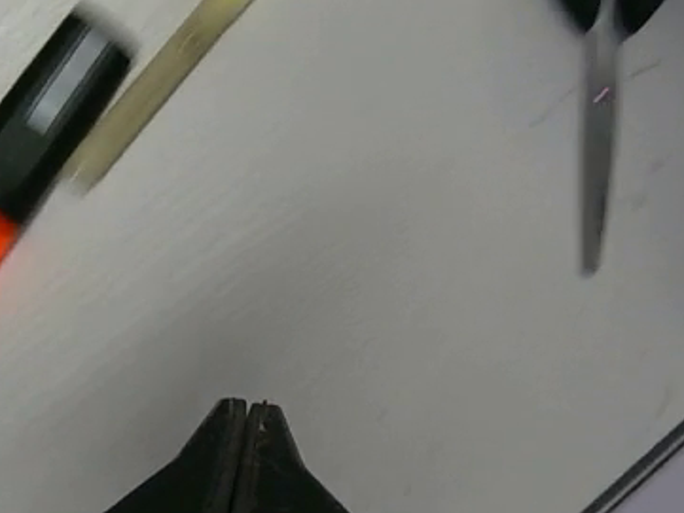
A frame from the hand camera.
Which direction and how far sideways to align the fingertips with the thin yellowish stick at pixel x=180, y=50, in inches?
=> Left 1.1 inches.
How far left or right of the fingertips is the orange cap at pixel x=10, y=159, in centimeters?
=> Left 7.9 centimeters.
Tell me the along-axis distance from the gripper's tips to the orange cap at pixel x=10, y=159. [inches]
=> Around 4.3 inches.
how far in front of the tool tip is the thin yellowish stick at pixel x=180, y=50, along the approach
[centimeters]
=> Around 14.9 centimeters.
